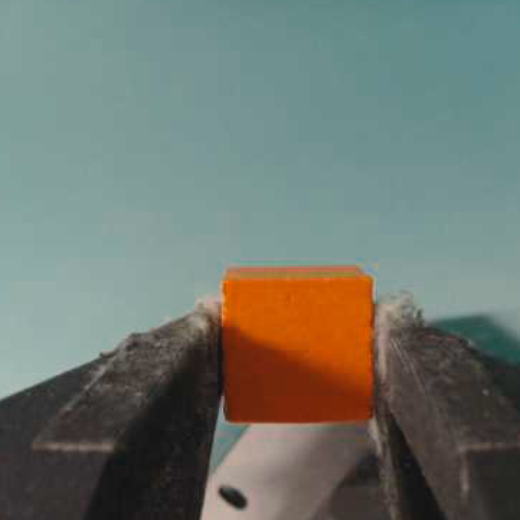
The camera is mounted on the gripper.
width of the block in scene - 2.3 cm.
